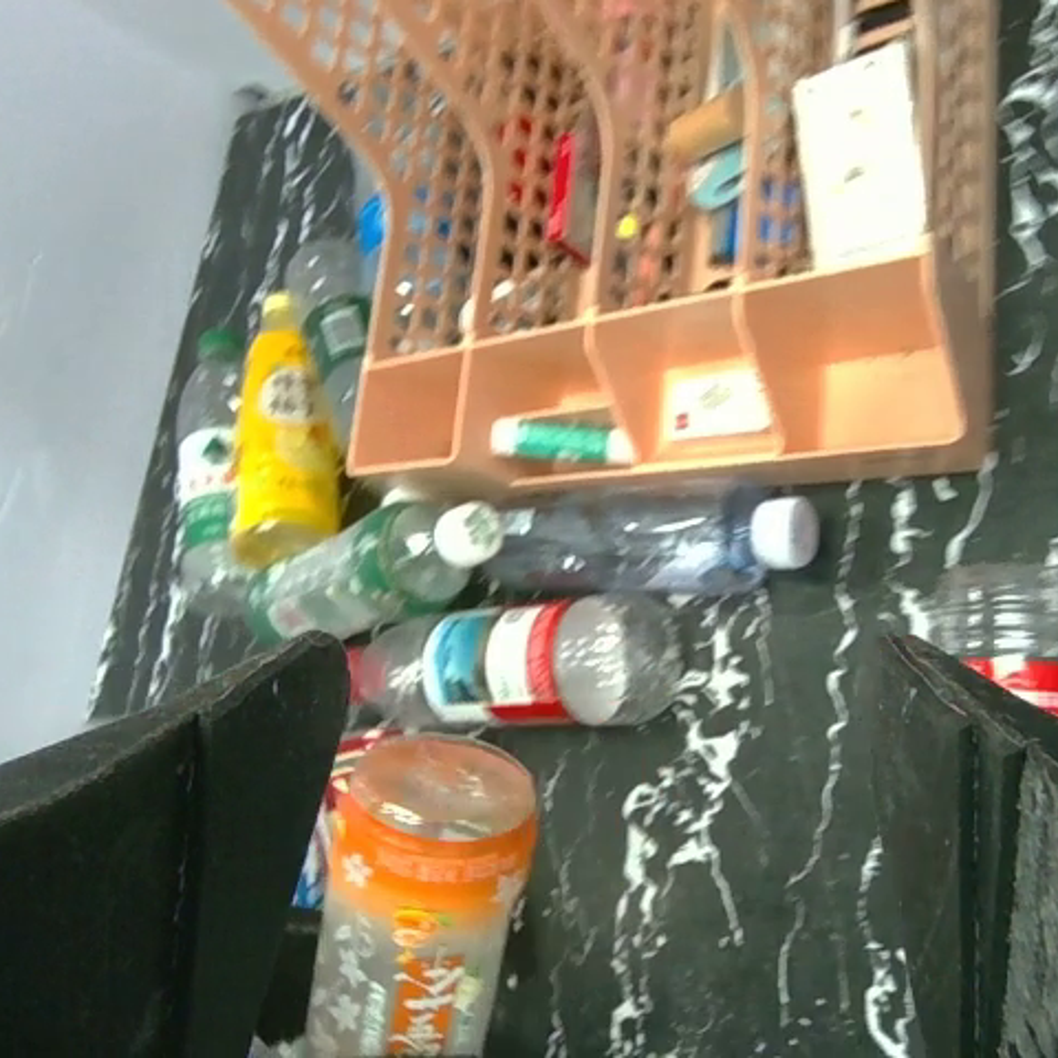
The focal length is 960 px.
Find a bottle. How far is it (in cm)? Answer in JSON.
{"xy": [556, 662], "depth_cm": 45.6}
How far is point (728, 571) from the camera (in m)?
0.446
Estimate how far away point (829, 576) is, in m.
0.454
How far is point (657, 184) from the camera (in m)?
0.519
